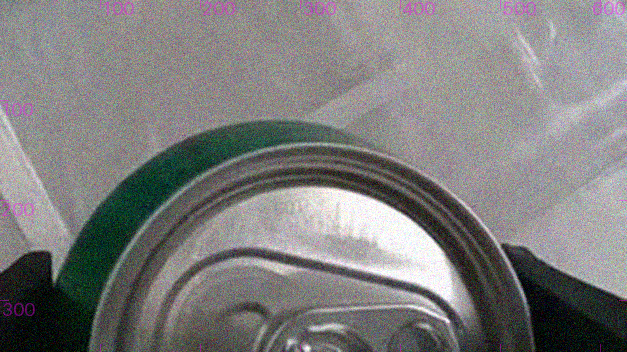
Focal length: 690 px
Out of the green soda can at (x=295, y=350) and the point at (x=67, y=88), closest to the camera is the green soda can at (x=295, y=350).
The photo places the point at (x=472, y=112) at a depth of 9.1 inches.
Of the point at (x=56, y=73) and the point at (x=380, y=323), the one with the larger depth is the point at (x=56, y=73).
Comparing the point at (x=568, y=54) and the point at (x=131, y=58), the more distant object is the point at (x=568, y=54).
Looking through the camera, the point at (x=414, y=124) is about 8.9 inches away.
